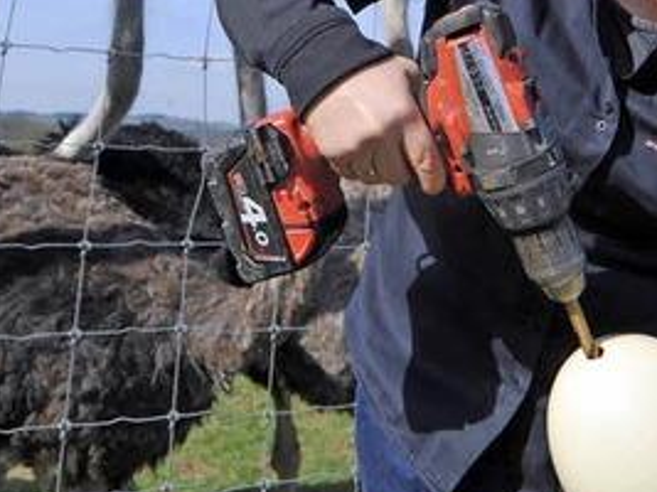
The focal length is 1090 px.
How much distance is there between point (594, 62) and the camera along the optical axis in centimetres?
76

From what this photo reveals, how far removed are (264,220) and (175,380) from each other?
1110mm

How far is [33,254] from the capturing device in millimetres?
2006

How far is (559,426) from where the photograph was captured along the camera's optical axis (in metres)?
0.76

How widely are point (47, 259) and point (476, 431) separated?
4.38 feet

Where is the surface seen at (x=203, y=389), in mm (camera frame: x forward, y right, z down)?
(2095, -230, 265)

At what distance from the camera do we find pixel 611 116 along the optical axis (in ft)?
2.47

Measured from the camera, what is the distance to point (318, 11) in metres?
0.66

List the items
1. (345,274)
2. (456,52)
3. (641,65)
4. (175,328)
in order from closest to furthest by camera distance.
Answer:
(456,52) < (641,65) < (175,328) < (345,274)

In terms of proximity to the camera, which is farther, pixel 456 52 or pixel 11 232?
pixel 11 232

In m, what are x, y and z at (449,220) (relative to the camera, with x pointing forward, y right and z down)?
(0.81, 0.09, -0.02)

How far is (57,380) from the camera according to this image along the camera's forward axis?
6.31 ft

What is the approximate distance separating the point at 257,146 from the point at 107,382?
125cm

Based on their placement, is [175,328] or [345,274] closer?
[175,328]

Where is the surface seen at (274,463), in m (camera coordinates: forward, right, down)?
(2.69, -0.13, 0.52)

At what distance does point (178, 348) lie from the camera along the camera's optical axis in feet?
6.31

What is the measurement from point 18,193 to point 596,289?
1571 millimetres

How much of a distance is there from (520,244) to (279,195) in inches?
7.7

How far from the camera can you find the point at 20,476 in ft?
9.96

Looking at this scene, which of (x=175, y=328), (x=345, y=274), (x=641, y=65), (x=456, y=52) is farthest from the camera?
(x=345, y=274)

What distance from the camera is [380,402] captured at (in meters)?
0.89

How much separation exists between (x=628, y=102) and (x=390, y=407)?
30cm

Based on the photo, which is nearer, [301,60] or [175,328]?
[301,60]
